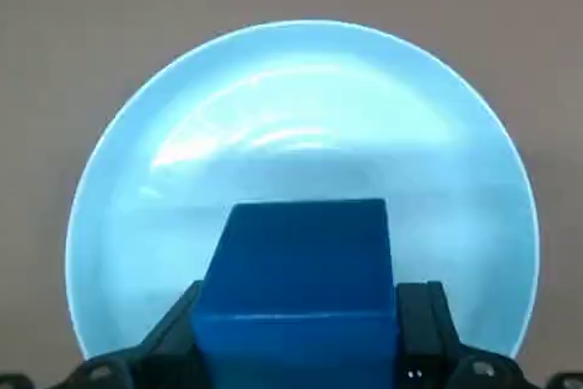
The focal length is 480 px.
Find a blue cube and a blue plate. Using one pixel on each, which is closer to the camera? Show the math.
Blue cube: pixel (298, 295), depth ≈ 11.5 cm
Blue plate: pixel (303, 98), depth ≈ 20.5 cm
Comparison: 11.5 < 20.5
Answer: blue cube
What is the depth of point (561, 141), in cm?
22.6
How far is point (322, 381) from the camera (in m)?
0.117
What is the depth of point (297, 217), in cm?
14.7
